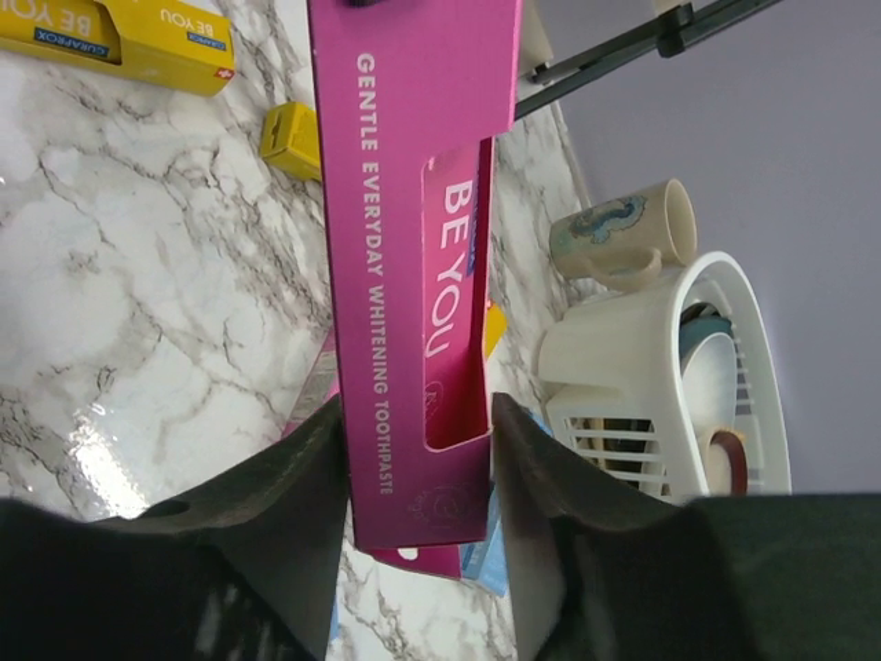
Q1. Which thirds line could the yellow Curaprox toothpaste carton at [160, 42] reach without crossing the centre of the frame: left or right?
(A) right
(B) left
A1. (B) left

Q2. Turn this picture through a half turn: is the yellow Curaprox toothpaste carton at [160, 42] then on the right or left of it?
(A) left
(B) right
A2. (B) right

